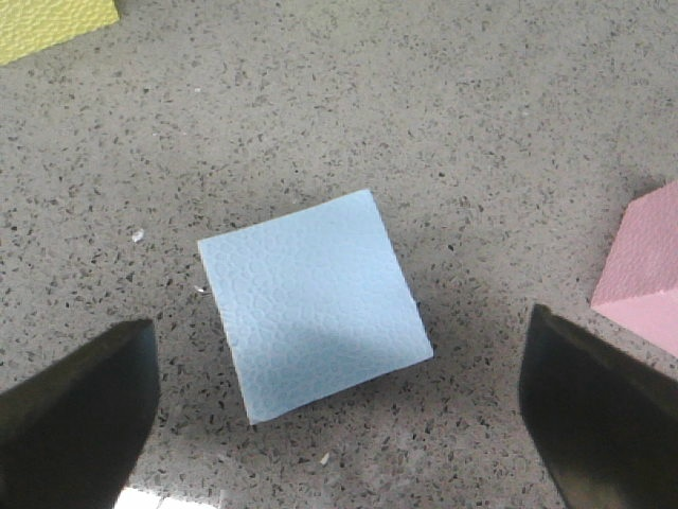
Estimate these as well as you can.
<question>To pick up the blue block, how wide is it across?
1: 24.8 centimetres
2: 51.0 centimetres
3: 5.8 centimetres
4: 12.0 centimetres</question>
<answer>3</answer>
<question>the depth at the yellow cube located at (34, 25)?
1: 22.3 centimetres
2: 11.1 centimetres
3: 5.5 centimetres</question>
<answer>1</answer>
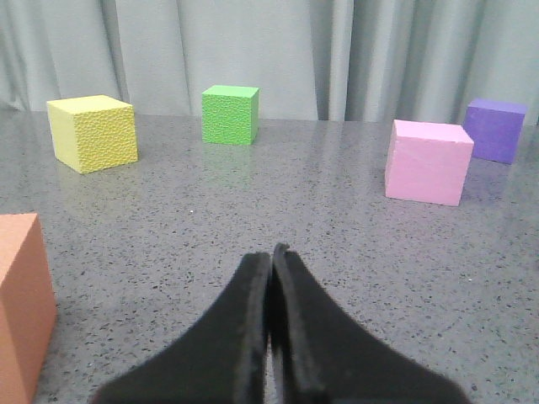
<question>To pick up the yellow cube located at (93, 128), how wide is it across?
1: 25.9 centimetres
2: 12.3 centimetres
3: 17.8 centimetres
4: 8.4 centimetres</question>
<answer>4</answer>
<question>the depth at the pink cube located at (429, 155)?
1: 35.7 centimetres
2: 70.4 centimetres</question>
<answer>1</answer>
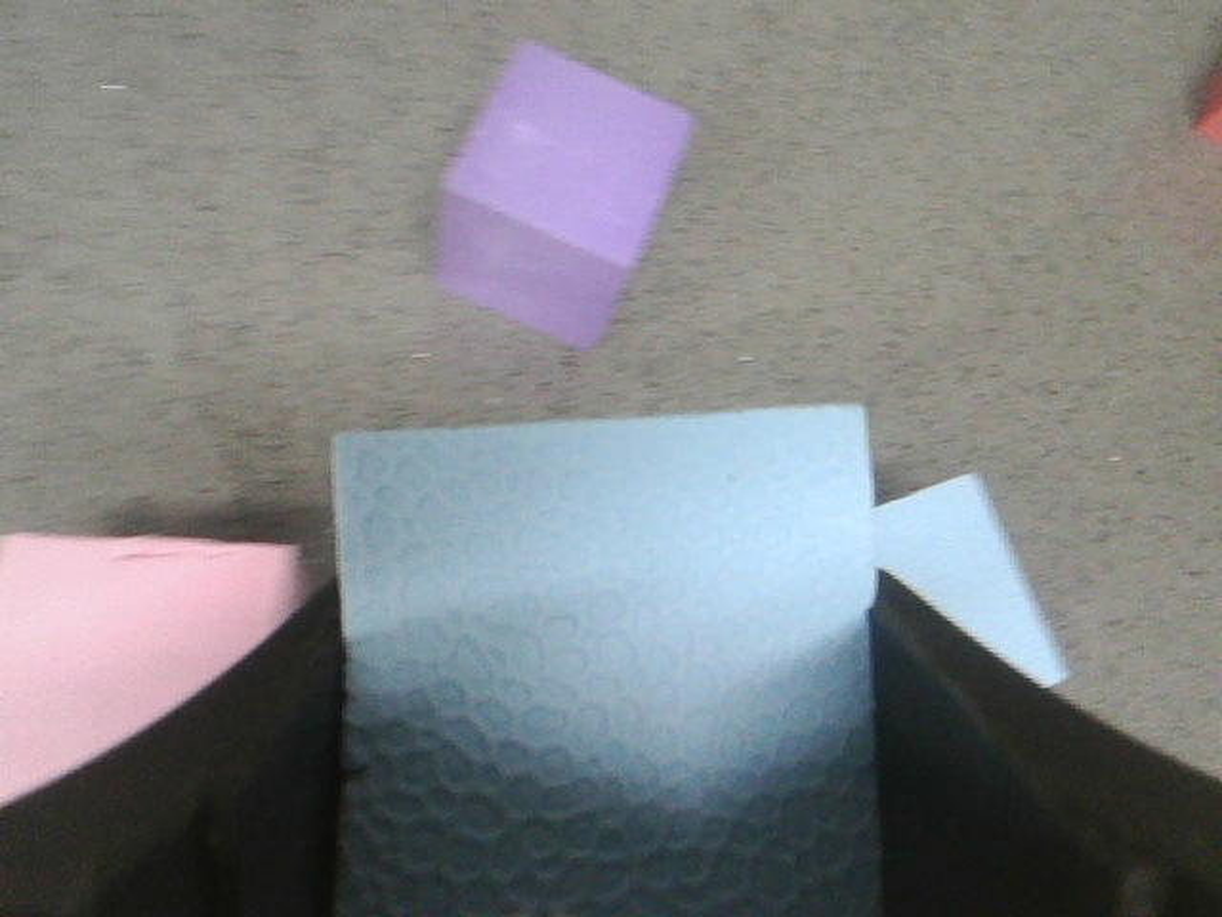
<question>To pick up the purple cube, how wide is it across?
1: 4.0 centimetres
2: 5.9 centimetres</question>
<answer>2</answer>
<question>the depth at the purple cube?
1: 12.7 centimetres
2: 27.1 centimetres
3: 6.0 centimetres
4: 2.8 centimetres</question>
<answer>2</answer>
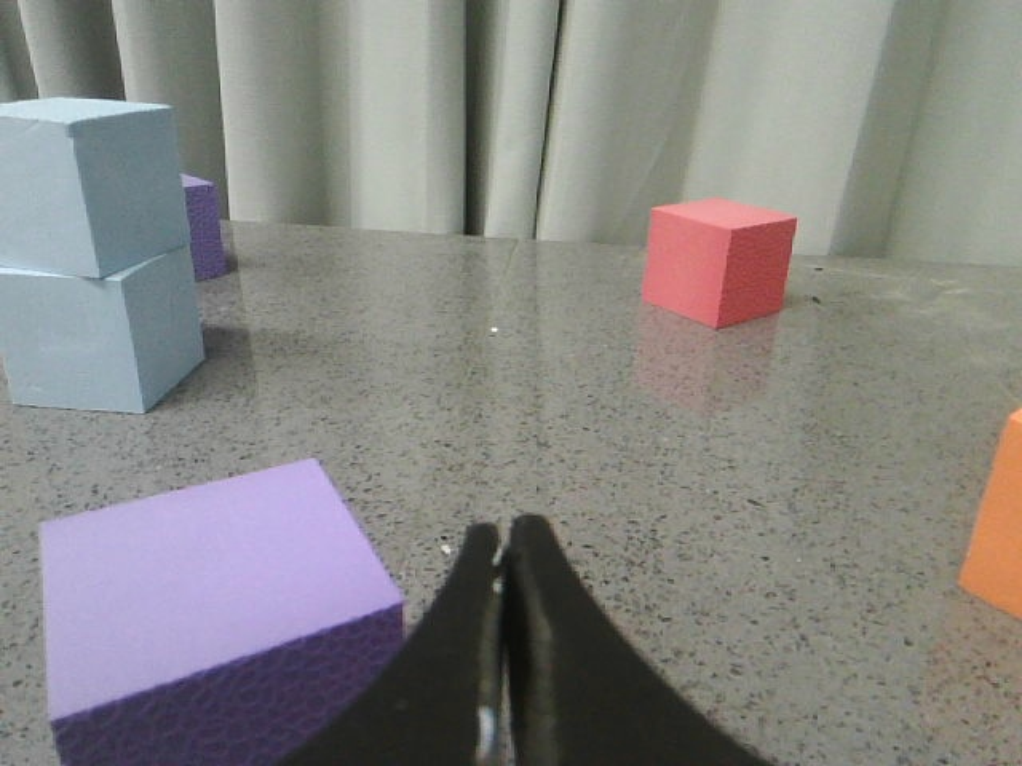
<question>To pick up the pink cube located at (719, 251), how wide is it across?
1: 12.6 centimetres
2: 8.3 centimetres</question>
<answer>2</answer>
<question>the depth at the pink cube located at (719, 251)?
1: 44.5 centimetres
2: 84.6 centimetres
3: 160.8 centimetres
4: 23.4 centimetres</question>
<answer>1</answer>
